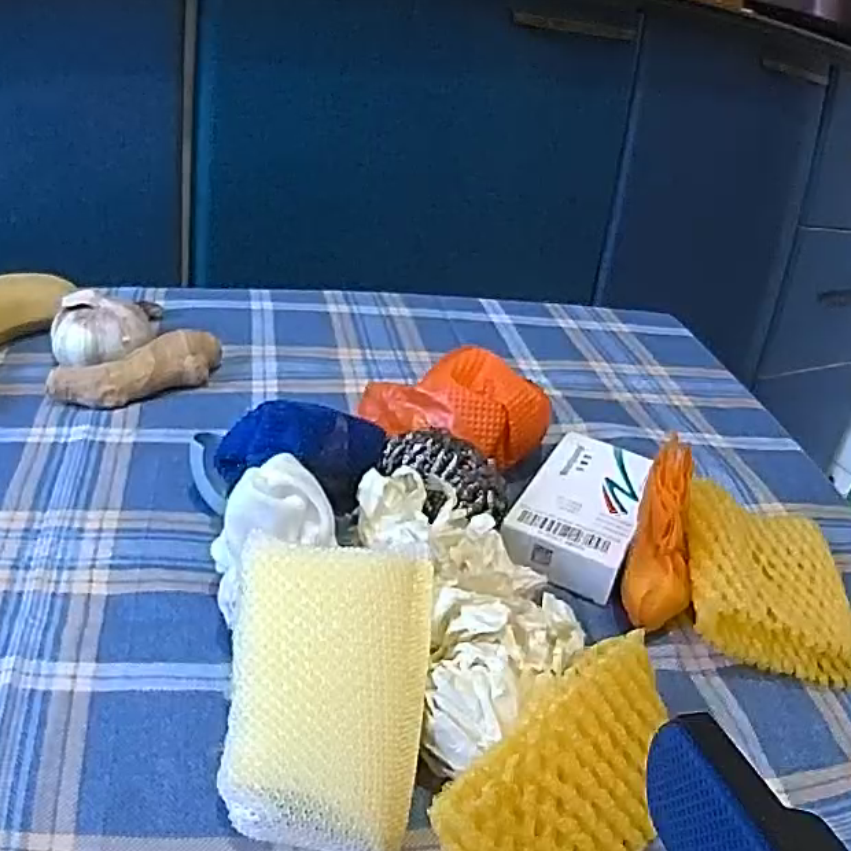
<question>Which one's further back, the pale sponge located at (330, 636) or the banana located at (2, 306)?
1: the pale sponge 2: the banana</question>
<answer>2</answer>
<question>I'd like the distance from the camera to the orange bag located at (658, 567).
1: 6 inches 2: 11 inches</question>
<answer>2</answer>
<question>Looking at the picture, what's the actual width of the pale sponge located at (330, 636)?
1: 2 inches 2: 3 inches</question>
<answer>1</answer>
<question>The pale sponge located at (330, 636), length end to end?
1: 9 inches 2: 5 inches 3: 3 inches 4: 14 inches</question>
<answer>3</answer>
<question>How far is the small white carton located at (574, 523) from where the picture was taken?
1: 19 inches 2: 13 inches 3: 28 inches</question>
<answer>2</answer>
